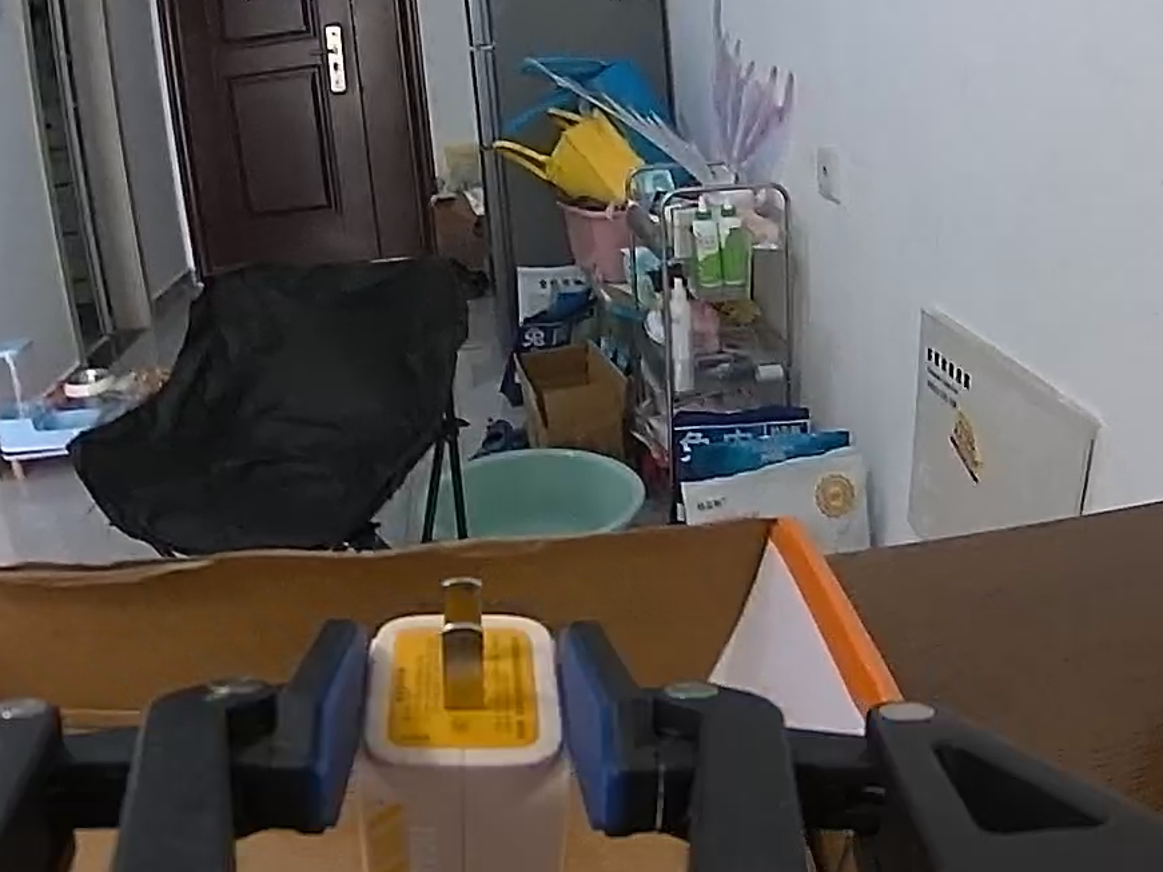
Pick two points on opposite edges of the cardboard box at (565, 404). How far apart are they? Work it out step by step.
Real size ≈ 21.3 cm
Endpoints: (525, 408), (625, 399)
Size in pixels = √((625 - 525)² + (408 - 399)²) = 100 px
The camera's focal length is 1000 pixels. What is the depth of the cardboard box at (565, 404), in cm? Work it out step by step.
Distance from the camera = focal length · real size / size in pixels = 1000 · 21.3 / 100 = 213.0 cm
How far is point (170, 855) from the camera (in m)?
0.065
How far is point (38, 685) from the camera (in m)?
0.325
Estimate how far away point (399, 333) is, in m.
1.483
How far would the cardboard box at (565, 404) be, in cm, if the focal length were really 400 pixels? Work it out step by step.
Distance from the camera = focal length · real size / size in pixels = 400 · 21.3 / 100 = 85.2 cm
